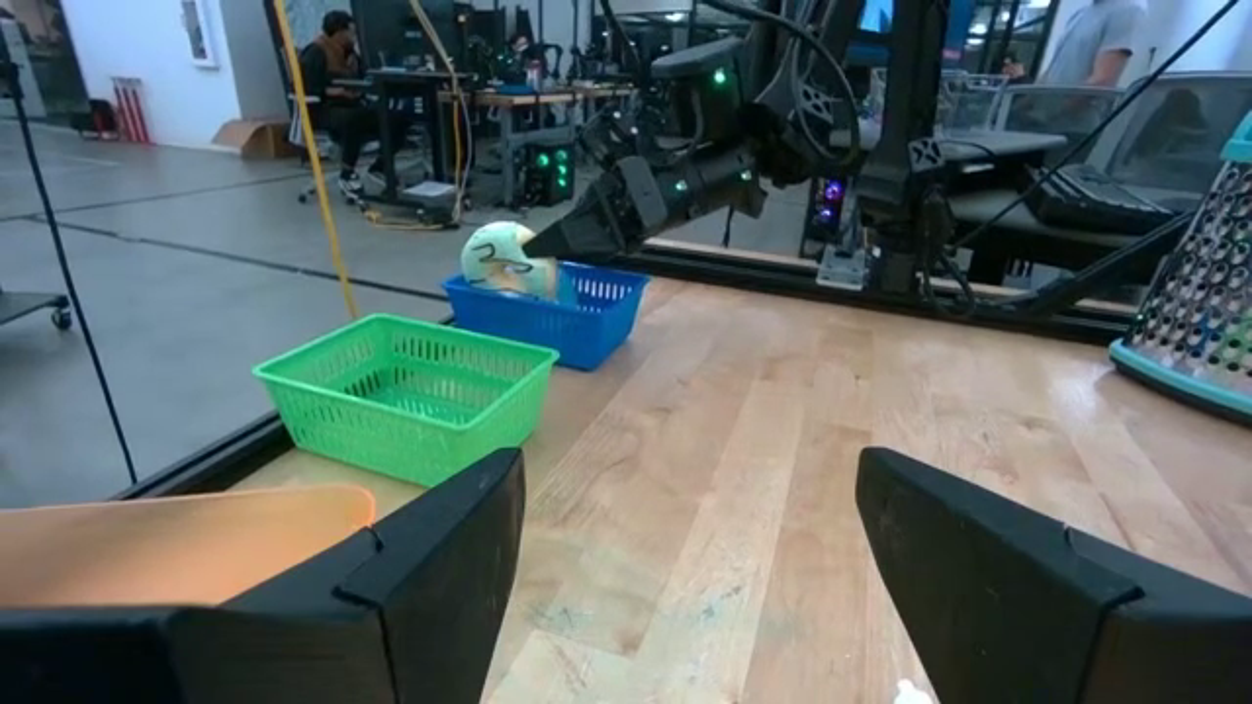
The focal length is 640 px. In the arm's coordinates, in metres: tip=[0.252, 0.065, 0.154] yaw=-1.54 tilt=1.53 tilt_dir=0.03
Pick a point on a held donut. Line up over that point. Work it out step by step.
Held donut: pixel (497, 255)
Spot straight below the gripper: below the picture
Offset right in the picture ≈ -0.120 m
Offset up in the picture ≈ 0.421 m
Picture right, in the arm's axes = (cos(yaw), sin(yaw)) = (cos(-1.54), sin(-1.54)) = (0.031, -1.000)
Picture up, in the arm's axes = (-sin(yaw), cos(yaw)) = (1.000, 0.031)
Move = offset right × picture right + offset up × picture up = -0.120 × (0.031, -1.000) + 0.421 × (1.000, 0.031) = (0.417, 0.133) m
Goal = tip + move = (0.252, 0.065) + (0.417, 0.133) = (0.669, 0.198) m
Length of the move = √(0.417² + 0.133²) = 0.438 m
Already lined up (within 0.02 m)? 0.438 ≥ 0.02, so no
